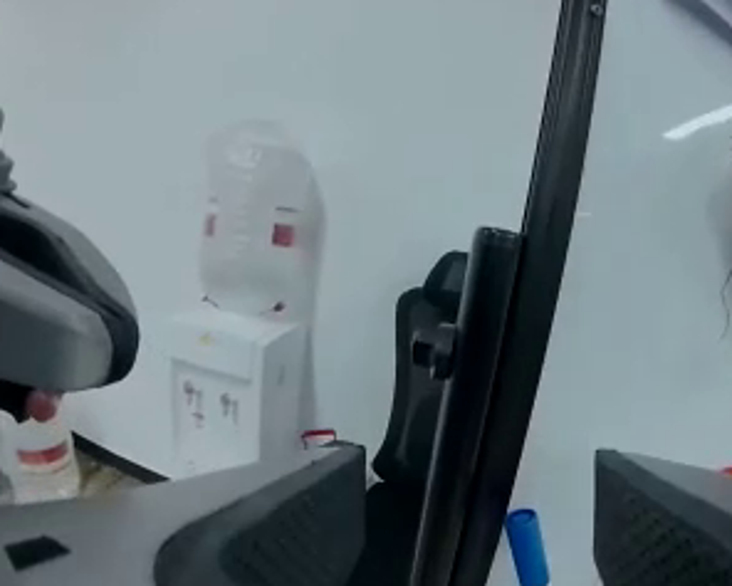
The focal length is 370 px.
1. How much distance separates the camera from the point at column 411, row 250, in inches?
Maybe 43.9 inches.
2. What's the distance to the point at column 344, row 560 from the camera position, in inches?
I'd say 3.3 inches.
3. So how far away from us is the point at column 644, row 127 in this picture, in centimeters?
It's 12.6 centimeters away.
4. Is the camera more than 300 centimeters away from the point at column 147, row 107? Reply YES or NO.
NO
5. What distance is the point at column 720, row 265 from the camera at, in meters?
Looks like 0.124 meters.
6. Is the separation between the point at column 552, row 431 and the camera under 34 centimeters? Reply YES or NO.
YES
